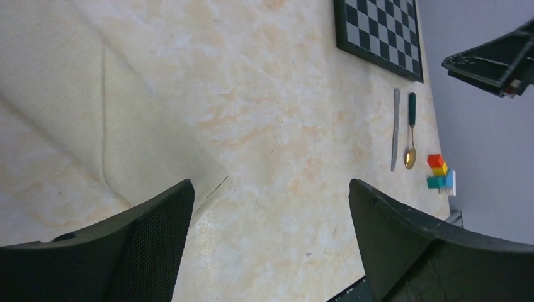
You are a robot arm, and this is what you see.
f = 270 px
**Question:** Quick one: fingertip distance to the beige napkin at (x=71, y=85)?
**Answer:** 0.182 m

